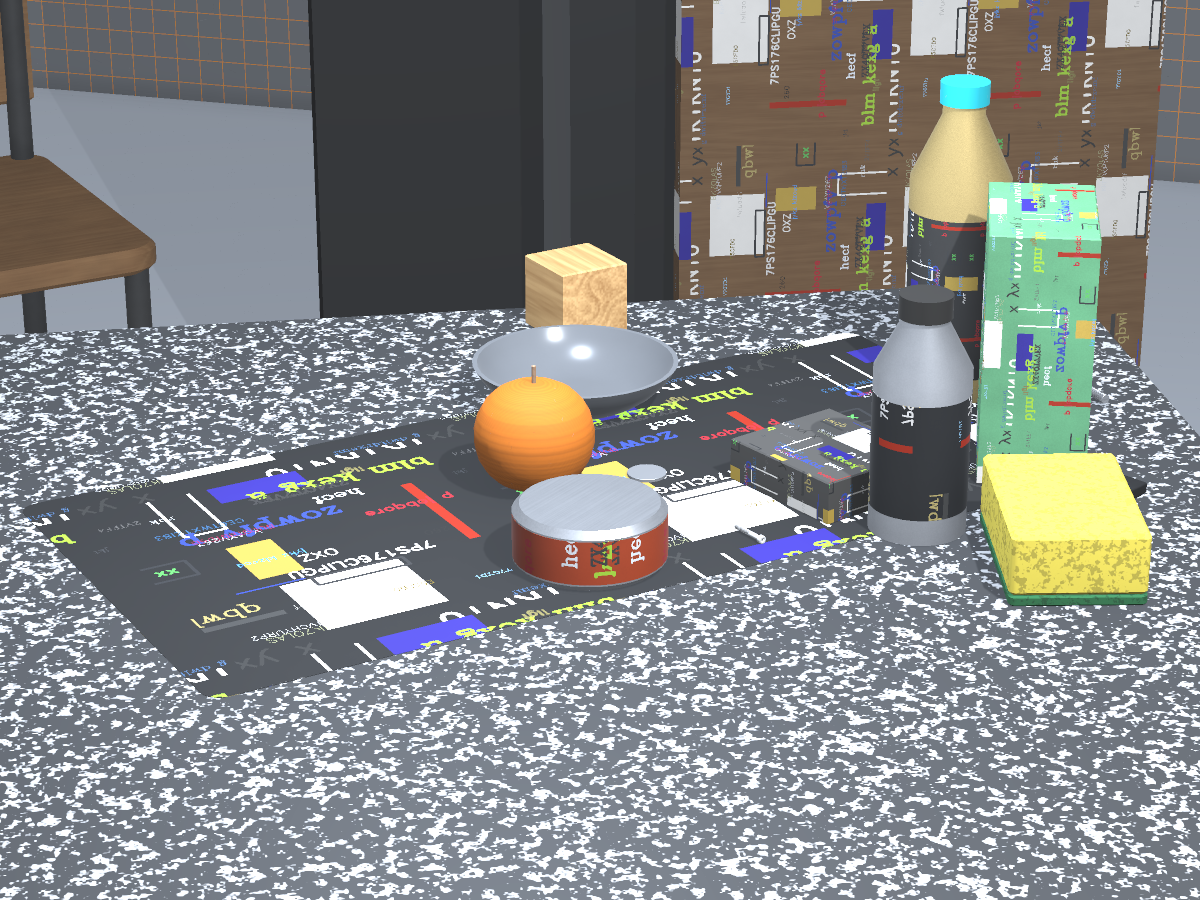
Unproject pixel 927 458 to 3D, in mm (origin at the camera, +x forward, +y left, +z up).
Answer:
(1646, -178, -5)

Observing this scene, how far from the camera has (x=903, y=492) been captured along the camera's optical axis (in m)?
1.656

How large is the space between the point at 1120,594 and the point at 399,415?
478mm

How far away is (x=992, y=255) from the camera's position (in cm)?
169.2

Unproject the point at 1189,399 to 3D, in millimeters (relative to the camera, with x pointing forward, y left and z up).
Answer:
(4197, -817, 70)

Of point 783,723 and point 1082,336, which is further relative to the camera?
point 1082,336

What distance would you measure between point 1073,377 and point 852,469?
0.450 feet

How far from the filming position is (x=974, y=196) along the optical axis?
180.9cm

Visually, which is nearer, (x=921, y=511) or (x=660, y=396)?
(x=921, y=511)

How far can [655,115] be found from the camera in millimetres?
3515

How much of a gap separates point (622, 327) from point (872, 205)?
1.562 metres

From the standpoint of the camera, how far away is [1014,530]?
1.588 meters

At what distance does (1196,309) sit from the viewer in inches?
178.42

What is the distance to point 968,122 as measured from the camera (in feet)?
5.934

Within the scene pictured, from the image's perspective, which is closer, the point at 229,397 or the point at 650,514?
the point at 650,514

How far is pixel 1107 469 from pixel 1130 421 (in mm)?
179

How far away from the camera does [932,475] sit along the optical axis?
1650mm
